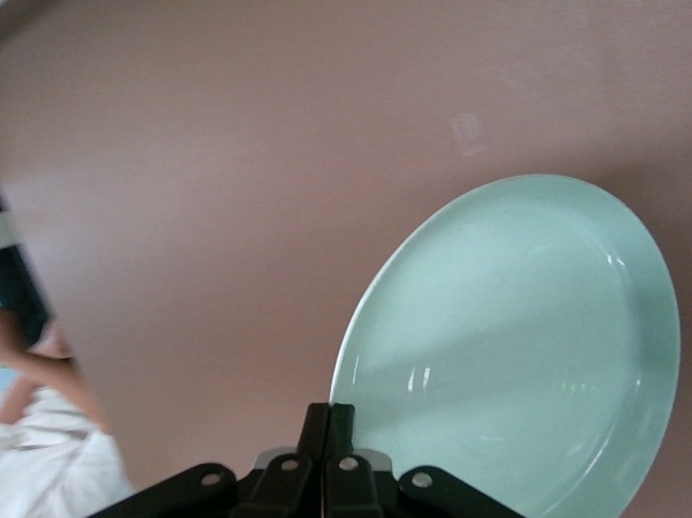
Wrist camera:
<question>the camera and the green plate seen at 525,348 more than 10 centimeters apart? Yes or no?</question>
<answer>Yes</answer>
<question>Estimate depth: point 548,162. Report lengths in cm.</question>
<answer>Point 548,162 lies at roughly 31.6 centimeters from the camera.</answer>
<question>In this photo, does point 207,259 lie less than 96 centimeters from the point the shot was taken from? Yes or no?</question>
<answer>Yes</answer>
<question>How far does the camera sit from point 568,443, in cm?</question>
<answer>Looking through the camera, point 568,443 is about 21.2 centimeters away.</answer>
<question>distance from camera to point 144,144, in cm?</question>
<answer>Point 144,144 is at a depth of 48.2 centimeters.</answer>
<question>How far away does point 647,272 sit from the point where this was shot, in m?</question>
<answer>Point 647,272 appears at a camera distance of 0.198 meters.</answer>
